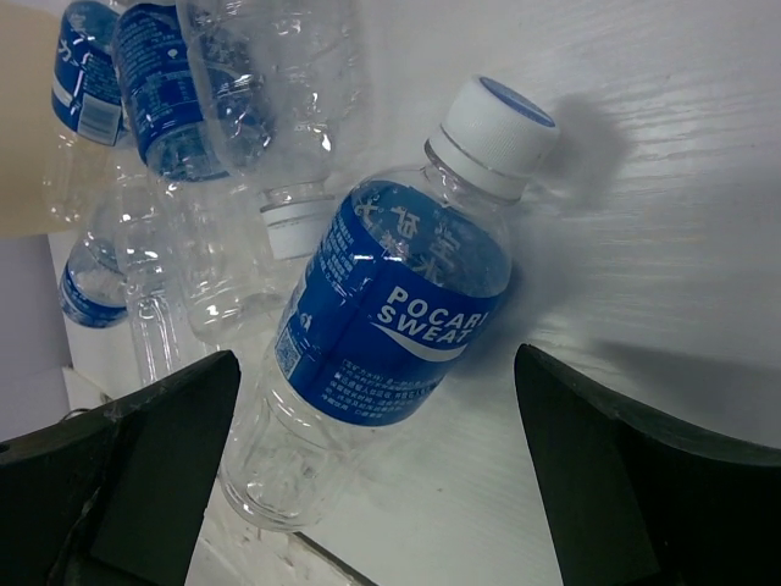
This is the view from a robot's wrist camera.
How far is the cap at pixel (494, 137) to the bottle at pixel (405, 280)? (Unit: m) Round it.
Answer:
0.05 metres
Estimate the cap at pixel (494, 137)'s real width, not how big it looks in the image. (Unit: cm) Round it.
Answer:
3 centimetres
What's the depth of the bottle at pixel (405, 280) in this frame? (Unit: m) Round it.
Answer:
0.14 metres
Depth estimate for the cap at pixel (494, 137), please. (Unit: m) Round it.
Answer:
0.13 metres
